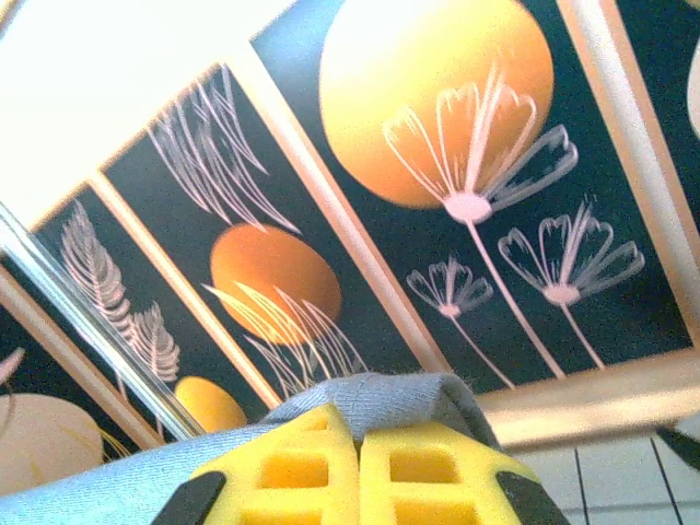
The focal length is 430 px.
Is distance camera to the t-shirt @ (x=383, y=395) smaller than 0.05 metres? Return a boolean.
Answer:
False
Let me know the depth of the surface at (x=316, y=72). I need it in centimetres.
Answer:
51.6 centimetres.
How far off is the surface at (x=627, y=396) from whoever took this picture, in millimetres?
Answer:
602 millimetres.
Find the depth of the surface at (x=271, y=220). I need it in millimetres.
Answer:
640 millimetres.
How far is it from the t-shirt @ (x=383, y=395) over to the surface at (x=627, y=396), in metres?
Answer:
0.666 metres.
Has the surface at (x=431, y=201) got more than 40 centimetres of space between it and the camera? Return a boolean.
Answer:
True
